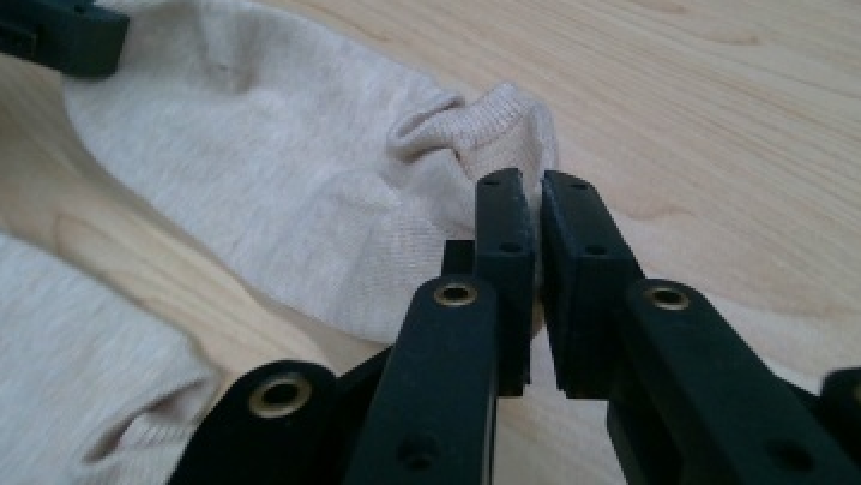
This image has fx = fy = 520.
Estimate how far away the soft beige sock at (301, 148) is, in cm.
16.3
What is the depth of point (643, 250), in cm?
15.5
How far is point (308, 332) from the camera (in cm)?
13.6
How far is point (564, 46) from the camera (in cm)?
21.1
